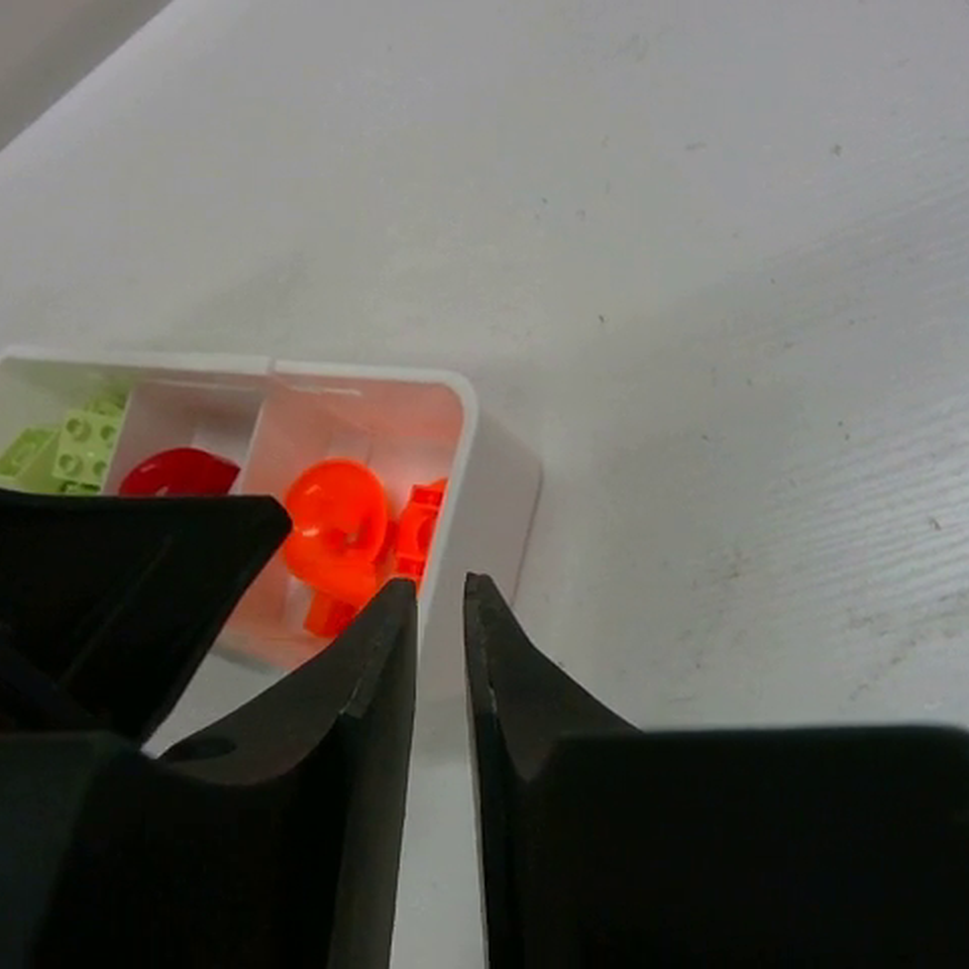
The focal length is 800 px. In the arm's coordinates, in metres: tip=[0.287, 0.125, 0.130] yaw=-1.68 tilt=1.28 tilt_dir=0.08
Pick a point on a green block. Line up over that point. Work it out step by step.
Green block: pixel (85, 449)
Spot straight below the gripper: (657, 661)
Gap right in the image ≈ -0.235 m
Gap up in the image ≈ 0.108 m
Image right, in the arm's axes = (cos(yaw), sin(yaw)) = (cos(-1.68), sin(-1.68)) = (-0.109, -0.994)
Image up, in the arm's axes = (-sin(yaw), cos(yaw)) = (0.994, -0.109)
Move = gap right × image right + gap up × image up = -0.235 × (-0.109, -0.994) + 0.108 × (0.994, -0.109) = (0.133, 0.222) m
Target = tip + move = (0.287, 0.125) + (0.133, 0.222) = (0.420, 0.347) m
Distance to move = √(0.133² + 0.222²) = 0.259 m
Lined up already (within 0.02 m)? 0.259 ≥ 0.02, so no
